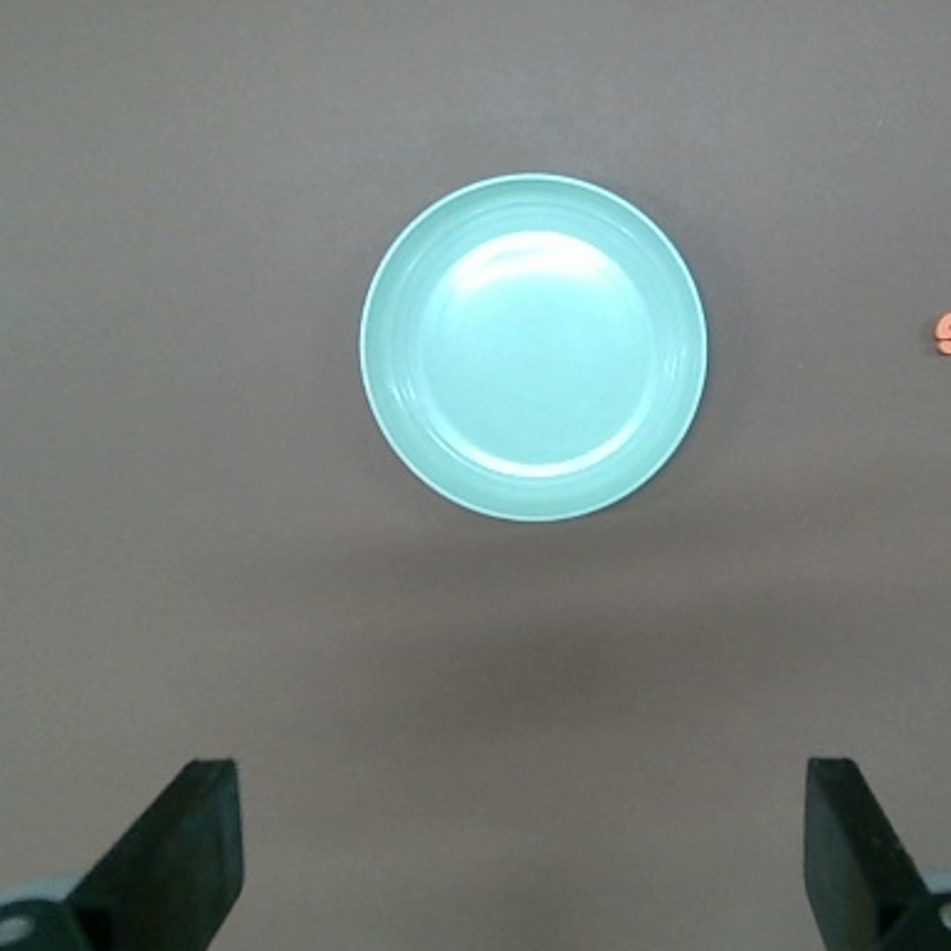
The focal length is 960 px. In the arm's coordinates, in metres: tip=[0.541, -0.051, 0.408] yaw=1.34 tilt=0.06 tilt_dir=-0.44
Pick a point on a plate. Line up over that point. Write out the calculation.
Plate: at (532, 339)
Going straight down, the gripper lands at: (576, 425)
Error right in the picture ≈ -0.025 m
Error up in the picture ≈ 0.051 m
Picture right, in the arm's axes = (cos(yaw), sin(yaw)) = (cos(1.34), sin(1.34)) = (0.229, 0.973)
Picture up, in the arm's axes = (-sin(yaw), cos(yaw)) = (-0.973, 0.229)
Move = error right × picture right + error up × picture up = -0.025 × (0.229, 0.973) + 0.051 × (-0.973, 0.229) = (-0.055, -0.013) m
Goal = tip + move = (0.541, -0.051) + (-0.055, -0.013) = (0.486, -0.064) m
Length of the move = √((-0.055)² + (-0.013)²) = 0.057 m
Lined up before moving (within 0.02 m)? 0.057 ≥ 0.02, so no
